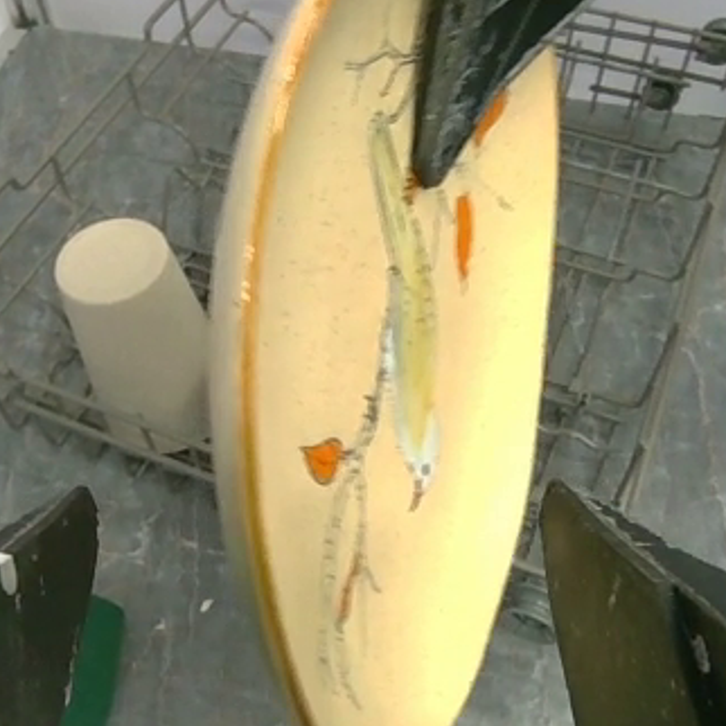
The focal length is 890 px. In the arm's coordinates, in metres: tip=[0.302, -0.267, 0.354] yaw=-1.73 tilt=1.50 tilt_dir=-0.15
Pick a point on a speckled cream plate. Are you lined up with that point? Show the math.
Speckled cream plate: at (382, 303)
Going straight down, the gripper lands at: (325, 555)
Gap right in the image ≈ 0.013 m
Gap up in the image ≈ 0.054 m
Image right, in the arm's axes = (cos(yaw), sin(yaw)) = (cos(-1.73), sin(-1.73)) = (-0.159, -0.987)
Image up, in the arm's axes = (-sin(yaw), cos(yaw)) = (0.987, -0.159)
Move = gap right × image right + gap up × image up = 0.013 × (-0.159, -0.987) + 0.054 × (0.987, -0.159) = (0.051, -0.021) m
Target = tip + move = (0.302, -0.267) + (0.051, -0.021) = (0.353, -0.288) m
Distance to move = √(0.051² + (-0.021)²) = 0.055 m
Lined up (within 0.02 m)? 0.055 ≥ 0.02, so no
